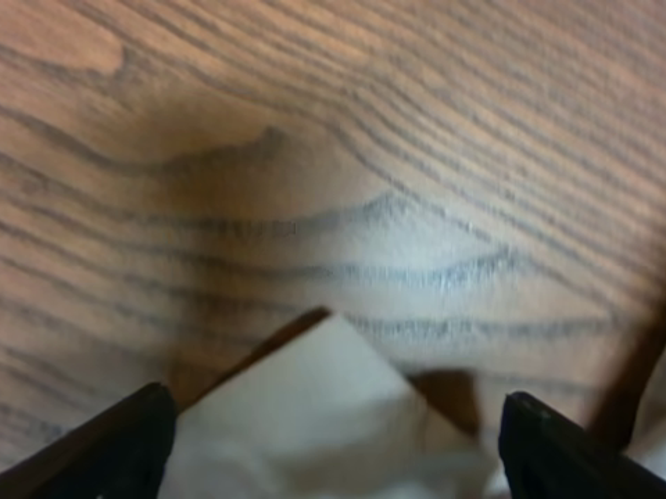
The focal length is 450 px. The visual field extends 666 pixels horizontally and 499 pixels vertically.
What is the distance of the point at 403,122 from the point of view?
0.354ft

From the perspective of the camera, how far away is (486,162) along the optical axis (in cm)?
11.0

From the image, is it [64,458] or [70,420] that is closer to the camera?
[64,458]

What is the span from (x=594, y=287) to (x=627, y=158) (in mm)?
34

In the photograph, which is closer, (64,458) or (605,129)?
(64,458)

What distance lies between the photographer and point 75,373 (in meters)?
0.100

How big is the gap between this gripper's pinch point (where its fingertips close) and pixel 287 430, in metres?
0.017

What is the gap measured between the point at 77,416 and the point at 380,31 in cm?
11.3

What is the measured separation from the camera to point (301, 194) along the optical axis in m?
0.105

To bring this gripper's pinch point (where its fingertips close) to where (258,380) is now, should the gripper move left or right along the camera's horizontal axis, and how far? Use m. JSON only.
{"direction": "left", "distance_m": 0.018}

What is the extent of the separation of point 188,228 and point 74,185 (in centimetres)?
2.6

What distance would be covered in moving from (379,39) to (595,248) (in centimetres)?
7.5

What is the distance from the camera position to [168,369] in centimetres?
10.2

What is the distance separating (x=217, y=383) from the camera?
103 millimetres

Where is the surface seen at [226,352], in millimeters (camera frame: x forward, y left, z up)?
(103, 24, -24)

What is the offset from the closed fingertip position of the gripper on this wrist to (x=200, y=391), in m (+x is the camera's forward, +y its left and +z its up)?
(0.007, 0.031, 0.002)

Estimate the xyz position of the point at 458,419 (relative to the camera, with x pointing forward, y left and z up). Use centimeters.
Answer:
(10.8, -3.0, -4.1)

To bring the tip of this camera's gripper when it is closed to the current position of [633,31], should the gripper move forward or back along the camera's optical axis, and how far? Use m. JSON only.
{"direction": "forward", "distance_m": 0.019}

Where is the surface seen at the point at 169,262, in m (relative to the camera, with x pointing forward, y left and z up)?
(0.102, 0.037, -0.003)

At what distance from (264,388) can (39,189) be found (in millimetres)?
67

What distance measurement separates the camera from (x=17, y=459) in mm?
99

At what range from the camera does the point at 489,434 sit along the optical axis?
109 mm

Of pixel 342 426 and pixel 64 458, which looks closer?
pixel 64 458

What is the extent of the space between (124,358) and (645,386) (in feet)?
0.419

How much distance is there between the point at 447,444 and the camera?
0.108 meters
